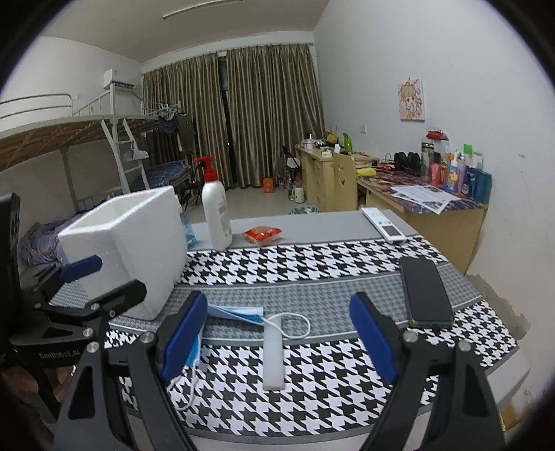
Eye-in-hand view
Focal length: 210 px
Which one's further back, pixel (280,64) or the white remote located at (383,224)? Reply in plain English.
Pixel (280,64), I'd say.

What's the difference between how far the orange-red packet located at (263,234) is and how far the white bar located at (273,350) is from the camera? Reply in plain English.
23.1 cm, approximately.

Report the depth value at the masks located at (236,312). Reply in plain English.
Maybe 25.3 cm.

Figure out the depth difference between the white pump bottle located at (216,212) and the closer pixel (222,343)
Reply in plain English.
Around 16.8 cm, I think.

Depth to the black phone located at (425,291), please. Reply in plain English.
Close to 26.3 cm.

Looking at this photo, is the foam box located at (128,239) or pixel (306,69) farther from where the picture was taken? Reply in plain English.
I'd go with pixel (306,69).

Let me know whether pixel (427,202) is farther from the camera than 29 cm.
Yes

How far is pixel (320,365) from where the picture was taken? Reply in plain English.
20.6 cm, roughly.

